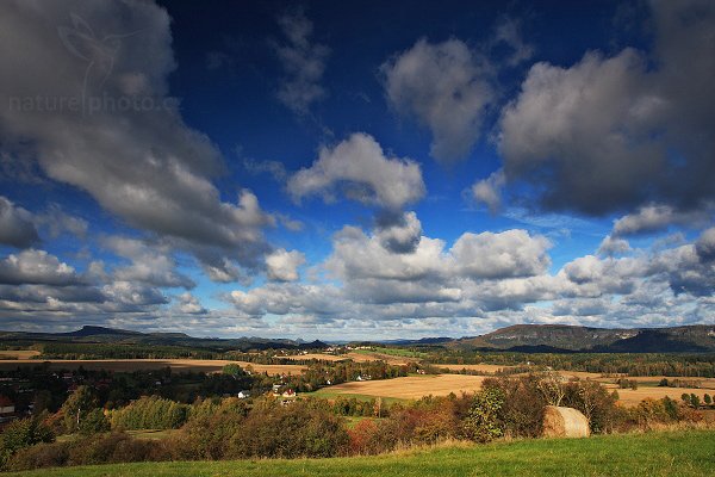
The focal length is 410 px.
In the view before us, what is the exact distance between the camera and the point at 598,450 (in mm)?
15516

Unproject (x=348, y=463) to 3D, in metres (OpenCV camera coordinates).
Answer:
(-0.37, 9.34, 17.02)

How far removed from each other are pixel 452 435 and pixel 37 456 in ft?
130

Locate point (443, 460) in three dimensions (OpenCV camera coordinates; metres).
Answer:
(3.26, 8.38, 15.44)

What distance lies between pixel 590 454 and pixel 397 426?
153 feet

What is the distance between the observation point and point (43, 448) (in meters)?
40.7

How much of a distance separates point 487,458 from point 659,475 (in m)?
5.70

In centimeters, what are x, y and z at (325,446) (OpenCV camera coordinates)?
(-358, 2360, 4647)

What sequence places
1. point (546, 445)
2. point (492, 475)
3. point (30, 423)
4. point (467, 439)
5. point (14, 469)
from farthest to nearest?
1. point (30, 423)
2. point (14, 469)
3. point (467, 439)
4. point (546, 445)
5. point (492, 475)

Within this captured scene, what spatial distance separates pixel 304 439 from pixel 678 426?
3587 centimetres

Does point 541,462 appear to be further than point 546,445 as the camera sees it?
No

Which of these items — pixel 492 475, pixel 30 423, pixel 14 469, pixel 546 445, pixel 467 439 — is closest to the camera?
pixel 492 475

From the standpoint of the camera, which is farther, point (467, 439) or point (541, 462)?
point (467, 439)

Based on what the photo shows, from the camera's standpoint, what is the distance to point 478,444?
65.2ft

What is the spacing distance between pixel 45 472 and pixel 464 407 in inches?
1249

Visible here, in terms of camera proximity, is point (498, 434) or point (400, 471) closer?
point (400, 471)

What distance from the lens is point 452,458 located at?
626 inches

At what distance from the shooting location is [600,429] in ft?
101

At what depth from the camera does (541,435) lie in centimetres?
2375

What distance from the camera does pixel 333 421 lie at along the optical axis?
52594mm

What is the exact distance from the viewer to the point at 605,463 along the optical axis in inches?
508

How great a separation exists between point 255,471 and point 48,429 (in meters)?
64.8

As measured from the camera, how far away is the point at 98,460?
39.5 metres
